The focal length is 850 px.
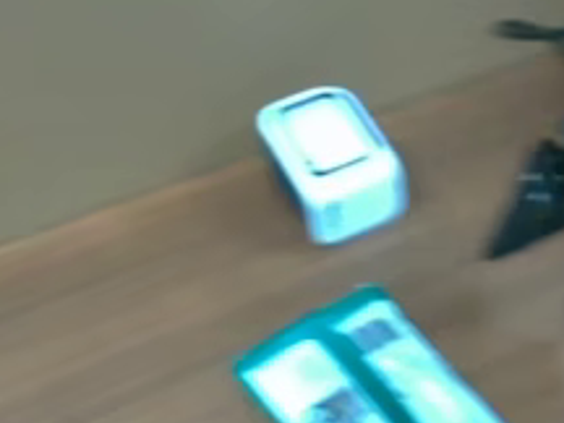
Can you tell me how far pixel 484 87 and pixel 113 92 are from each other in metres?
0.401

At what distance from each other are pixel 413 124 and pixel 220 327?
1.044ft

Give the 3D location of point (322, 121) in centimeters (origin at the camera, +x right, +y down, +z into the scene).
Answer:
(3.5, -8.1, 77.1)

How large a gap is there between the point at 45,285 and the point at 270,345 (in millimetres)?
225

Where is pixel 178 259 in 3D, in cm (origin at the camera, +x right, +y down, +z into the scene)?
(-9.5, 4.4, 76.9)

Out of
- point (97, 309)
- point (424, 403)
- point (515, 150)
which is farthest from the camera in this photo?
point (515, 150)

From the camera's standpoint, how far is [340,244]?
767mm

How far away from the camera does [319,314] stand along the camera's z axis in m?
0.698

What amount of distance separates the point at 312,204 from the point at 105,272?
199 mm

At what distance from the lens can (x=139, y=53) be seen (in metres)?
0.745

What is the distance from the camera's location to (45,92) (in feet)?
2.390

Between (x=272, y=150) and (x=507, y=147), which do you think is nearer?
(x=272, y=150)

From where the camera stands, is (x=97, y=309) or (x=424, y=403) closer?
(x=424, y=403)

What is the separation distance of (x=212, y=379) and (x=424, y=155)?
324mm

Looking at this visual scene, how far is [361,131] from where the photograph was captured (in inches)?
30.24

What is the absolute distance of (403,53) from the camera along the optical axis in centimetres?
87.5

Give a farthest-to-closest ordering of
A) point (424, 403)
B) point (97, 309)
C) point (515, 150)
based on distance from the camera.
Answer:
point (515, 150) → point (97, 309) → point (424, 403)

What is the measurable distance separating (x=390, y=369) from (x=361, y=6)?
14.04 inches

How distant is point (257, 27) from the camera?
30.69 inches

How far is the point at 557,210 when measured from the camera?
55.0cm

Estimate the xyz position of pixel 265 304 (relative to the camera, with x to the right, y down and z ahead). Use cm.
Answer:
(-1.6, 7.9, 72.4)

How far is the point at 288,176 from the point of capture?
2.460ft

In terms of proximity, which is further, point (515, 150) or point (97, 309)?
point (515, 150)
